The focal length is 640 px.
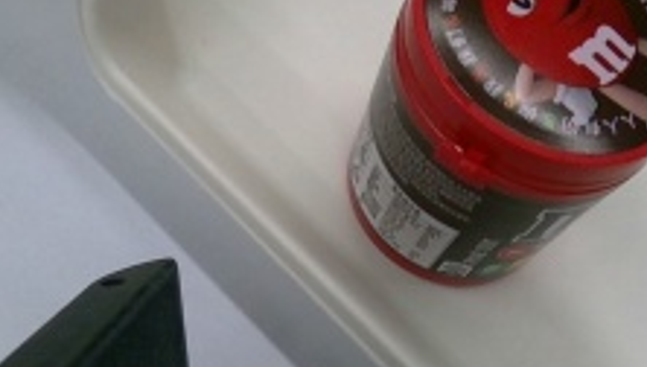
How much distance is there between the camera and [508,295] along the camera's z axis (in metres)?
0.186

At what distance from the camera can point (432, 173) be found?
13.9cm

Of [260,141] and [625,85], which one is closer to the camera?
[625,85]

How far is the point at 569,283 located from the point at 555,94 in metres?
0.089

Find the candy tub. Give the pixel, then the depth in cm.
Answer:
(517, 100), 12.2 cm

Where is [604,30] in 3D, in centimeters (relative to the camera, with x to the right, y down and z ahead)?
(6.0, -3.2, 13.2)

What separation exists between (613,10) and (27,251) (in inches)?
6.11

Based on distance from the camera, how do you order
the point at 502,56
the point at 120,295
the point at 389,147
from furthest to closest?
1. the point at 389,147
2. the point at 502,56
3. the point at 120,295

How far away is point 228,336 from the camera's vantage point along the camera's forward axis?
0.170 meters

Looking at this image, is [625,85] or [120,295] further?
[625,85]

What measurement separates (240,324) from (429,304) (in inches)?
2.13

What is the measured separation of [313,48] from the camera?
0.711 feet

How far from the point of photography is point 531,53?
126 mm

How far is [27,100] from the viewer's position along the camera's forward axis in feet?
0.630

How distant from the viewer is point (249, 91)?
205mm

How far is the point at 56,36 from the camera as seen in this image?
0.203 metres

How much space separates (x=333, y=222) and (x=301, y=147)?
0.088 feet

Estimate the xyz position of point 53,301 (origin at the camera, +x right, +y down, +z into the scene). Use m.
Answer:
(-0.069, 0.031, 0.168)
